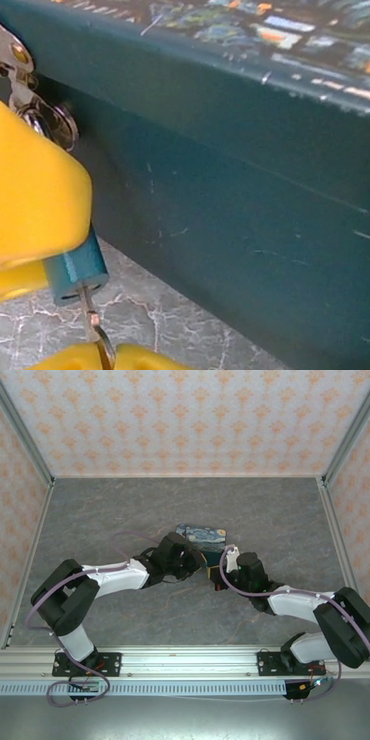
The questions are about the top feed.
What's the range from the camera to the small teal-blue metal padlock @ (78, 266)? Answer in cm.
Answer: 8.7 centimetres
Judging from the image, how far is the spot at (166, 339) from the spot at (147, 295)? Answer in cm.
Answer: 1.7 centimetres
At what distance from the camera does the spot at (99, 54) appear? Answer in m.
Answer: 0.077 metres
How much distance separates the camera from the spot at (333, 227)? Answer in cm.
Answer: 7.1 centimetres
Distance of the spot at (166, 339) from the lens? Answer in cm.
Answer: 16.3 centimetres
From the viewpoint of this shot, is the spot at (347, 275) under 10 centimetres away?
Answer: yes
